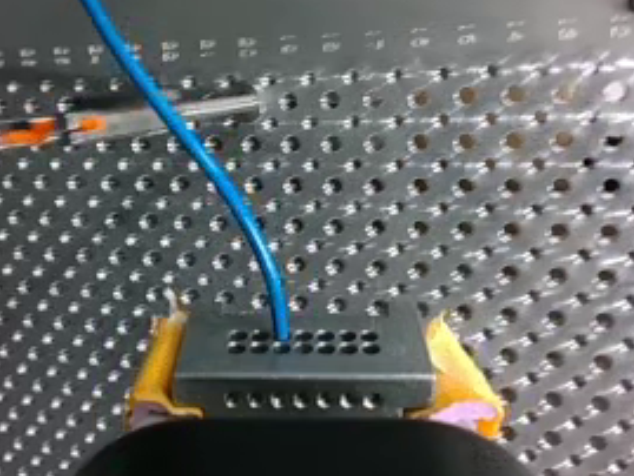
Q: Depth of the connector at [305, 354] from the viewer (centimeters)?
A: about 12.1cm
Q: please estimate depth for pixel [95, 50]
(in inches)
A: about 13.8in
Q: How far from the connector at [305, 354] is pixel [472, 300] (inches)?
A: about 8.9in
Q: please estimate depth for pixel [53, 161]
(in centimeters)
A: about 37.3cm
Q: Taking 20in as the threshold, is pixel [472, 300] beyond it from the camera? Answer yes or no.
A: no
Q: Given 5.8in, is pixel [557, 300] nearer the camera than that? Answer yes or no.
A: no
